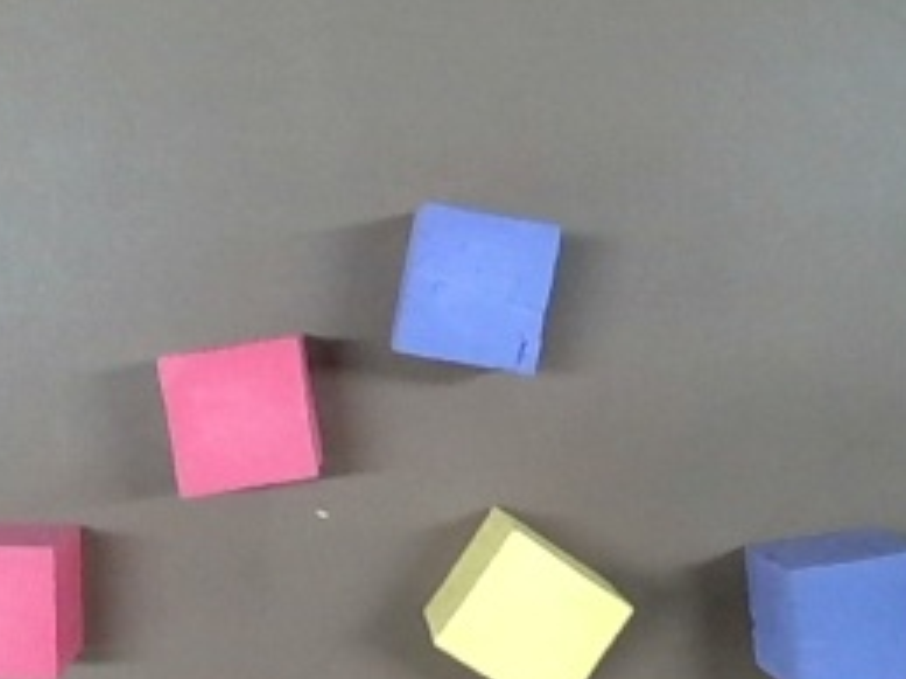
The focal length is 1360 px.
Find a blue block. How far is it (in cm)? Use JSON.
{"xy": [480, 271], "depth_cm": 55.8}
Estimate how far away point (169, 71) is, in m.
0.608
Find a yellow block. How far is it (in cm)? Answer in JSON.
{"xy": [526, 614], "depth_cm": 57.4}
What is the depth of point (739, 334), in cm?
62.1
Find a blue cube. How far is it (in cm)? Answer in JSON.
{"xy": [837, 603], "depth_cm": 57.5}
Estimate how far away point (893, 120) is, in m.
0.610
